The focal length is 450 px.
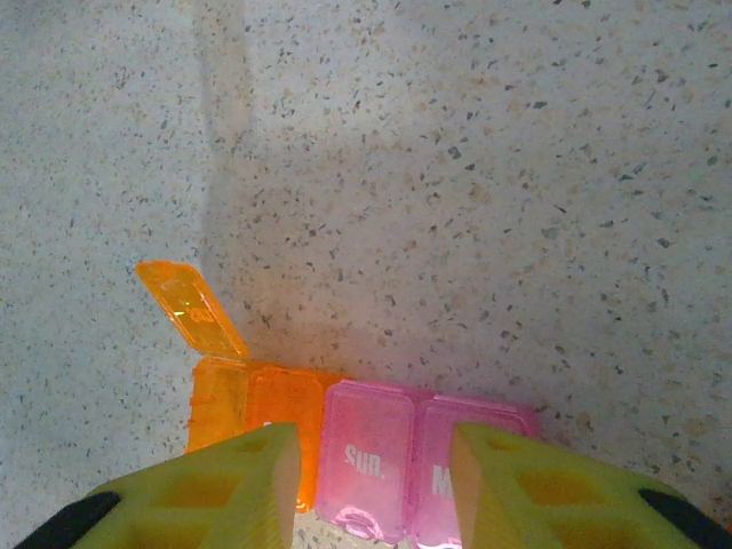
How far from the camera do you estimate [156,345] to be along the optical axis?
203mm

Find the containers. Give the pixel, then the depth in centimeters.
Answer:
[366, 452], 11.8 centimeters

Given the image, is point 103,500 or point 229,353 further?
point 229,353

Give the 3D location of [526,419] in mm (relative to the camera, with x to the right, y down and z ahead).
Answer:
(41, 36, 114)

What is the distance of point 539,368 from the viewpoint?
0.405 feet

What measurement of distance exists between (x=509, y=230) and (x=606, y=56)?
5.5 cm

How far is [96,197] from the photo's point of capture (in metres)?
0.242

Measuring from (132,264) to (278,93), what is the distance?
0.111 meters

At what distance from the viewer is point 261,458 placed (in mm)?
74

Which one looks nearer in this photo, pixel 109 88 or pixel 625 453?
pixel 625 453

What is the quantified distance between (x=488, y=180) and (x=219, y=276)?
0.116 metres

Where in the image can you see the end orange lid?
(191, 310)

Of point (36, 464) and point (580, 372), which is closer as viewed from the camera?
point (580, 372)

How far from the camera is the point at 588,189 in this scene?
12.3 centimetres

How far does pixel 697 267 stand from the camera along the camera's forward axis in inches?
4.28

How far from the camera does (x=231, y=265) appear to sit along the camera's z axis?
0.186m

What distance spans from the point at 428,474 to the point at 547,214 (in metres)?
0.078

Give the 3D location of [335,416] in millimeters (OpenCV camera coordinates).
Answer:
(-9, 38, 124)

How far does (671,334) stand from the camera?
0.110 meters
